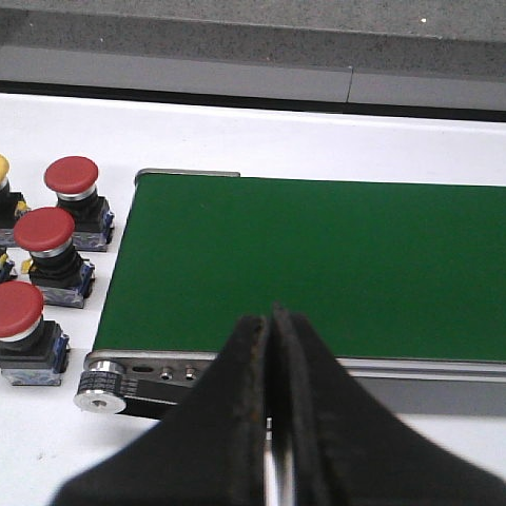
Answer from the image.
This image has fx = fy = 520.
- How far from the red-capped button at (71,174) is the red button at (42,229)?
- 2.1 inches
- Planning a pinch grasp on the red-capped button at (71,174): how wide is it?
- 1.4 inches
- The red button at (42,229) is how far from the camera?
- 13.4 inches
